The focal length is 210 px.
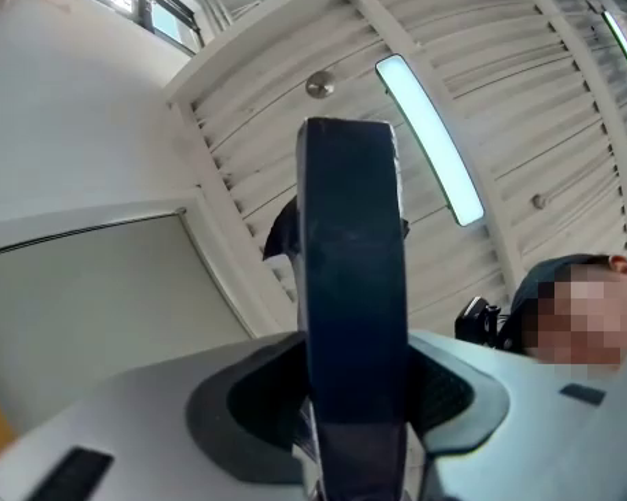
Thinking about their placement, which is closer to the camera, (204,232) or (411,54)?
(411,54)

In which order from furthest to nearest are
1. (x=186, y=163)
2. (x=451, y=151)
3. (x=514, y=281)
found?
(x=186, y=163), (x=514, y=281), (x=451, y=151)

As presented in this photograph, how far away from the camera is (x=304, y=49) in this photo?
1.43 meters

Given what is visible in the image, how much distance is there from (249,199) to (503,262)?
250.2cm

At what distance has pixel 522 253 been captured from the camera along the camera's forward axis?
140.8 cm

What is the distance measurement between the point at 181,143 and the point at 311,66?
1477 mm

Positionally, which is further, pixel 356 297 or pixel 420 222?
pixel 420 222

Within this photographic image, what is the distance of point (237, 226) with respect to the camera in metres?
2.02

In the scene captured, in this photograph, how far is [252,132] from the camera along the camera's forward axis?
181.2 centimetres

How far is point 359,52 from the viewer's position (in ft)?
4.33

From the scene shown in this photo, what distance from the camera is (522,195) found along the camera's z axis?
4.137 feet

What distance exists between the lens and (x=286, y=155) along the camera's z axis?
5.925 feet

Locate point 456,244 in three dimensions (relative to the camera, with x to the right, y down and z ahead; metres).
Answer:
(1.253, -0.036, 1.556)

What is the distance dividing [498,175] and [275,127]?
213.0cm

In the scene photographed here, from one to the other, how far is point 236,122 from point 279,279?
165.7 cm

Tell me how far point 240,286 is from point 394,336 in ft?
6.41

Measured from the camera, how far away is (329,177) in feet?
0.29

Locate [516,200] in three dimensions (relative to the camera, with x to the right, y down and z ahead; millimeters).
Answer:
(1829, -426, 1301)

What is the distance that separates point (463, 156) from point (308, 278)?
182.3 cm

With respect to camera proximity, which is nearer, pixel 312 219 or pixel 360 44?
pixel 312 219

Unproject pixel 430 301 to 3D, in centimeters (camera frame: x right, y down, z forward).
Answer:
(117.0, 54.8, 187.5)

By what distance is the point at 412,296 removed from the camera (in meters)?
1.95

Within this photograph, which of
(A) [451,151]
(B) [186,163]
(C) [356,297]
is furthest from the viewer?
(B) [186,163]
